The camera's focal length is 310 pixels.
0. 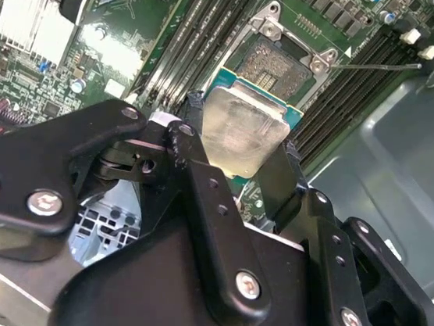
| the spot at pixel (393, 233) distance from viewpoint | 193 millimeters |
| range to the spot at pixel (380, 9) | 209 millimeters |
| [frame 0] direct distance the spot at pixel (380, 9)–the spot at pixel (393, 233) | 151 millimeters |
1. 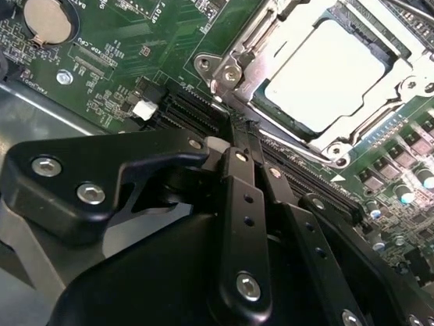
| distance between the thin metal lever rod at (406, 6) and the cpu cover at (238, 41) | 70 millimeters |
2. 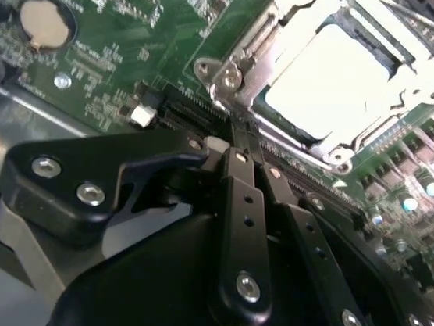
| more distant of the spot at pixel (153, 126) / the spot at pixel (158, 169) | The spot at pixel (153, 126) |
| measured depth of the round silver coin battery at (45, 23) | 127 millimeters |
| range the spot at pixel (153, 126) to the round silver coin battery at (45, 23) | 63 millimeters |
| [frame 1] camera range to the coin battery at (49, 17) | 129 millimeters |
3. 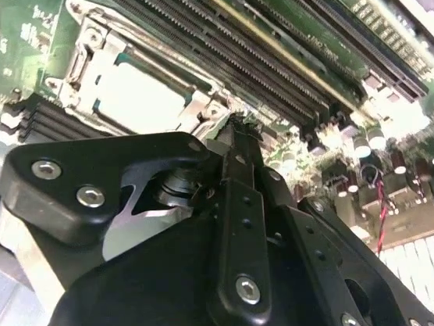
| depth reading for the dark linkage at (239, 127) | 156 millimeters |
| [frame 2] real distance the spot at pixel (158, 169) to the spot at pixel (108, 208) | 33 millimeters |
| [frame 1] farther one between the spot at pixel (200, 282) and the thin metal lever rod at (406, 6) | The thin metal lever rod at (406, 6) |
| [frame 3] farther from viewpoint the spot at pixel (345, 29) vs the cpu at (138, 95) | The cpu at (138, 95) |
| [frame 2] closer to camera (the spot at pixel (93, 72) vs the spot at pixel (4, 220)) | The spot at pixel (4, 220) |
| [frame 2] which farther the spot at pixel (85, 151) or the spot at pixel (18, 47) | The spot at pixel (18, 47) |
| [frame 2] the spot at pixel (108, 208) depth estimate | 70 millimeters |
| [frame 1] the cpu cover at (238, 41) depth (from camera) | 133 millimeters |
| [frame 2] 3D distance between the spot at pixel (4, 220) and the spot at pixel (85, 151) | 24 millimeters |
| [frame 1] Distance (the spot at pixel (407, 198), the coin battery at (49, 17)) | 205 millimeters |
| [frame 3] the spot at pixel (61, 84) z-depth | 172 millimeters |
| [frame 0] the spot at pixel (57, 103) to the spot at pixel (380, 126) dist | 261 millimeters |
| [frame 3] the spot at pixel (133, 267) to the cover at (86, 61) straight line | 127 millimeters |
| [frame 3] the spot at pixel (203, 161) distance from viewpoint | 112 millimeters |
